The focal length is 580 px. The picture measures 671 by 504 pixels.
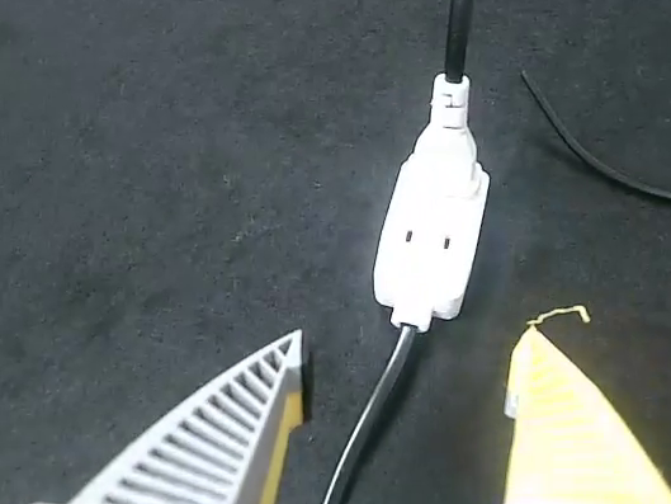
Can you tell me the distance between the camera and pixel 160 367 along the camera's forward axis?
0.188 metres

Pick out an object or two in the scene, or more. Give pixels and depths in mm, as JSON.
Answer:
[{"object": "plug", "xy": [452, 103], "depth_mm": 158}]

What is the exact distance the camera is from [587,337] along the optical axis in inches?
6.94

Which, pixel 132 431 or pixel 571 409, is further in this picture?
pixel 132 431

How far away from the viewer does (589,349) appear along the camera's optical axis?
174 mm

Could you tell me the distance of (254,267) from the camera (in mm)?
201

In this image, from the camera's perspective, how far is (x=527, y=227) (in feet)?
0.642

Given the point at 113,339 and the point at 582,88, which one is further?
the point at 582,88

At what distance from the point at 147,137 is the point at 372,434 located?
0.482 ft

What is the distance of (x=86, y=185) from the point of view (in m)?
0.226

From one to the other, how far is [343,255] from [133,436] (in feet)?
0.286

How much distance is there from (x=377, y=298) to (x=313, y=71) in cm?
11.1

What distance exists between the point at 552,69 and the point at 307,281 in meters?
0.129

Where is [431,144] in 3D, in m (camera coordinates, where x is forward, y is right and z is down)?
(0.169, 0.028, -0.032)

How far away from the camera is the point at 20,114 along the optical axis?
0.810 ft

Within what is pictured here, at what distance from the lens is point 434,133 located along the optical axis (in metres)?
0.167

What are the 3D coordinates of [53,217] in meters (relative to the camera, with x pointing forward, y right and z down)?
(0.220, -0.107, -0.013)

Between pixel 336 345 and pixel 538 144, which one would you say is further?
pixel 538 144
